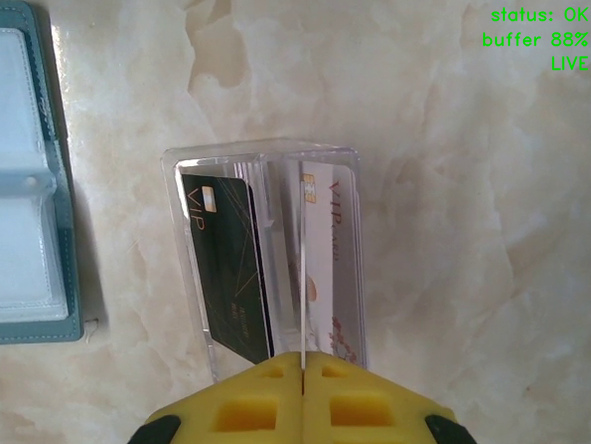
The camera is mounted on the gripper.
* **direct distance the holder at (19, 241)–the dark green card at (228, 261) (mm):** 99
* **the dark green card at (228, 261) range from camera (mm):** 165
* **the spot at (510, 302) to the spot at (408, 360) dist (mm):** 67
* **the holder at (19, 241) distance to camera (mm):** 179
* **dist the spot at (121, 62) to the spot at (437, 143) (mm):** 155
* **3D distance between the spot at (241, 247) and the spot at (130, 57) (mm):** 102
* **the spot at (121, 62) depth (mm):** 178
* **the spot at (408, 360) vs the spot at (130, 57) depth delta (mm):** 50
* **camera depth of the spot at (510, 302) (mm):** 221
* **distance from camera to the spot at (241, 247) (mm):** 156
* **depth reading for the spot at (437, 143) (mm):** 195
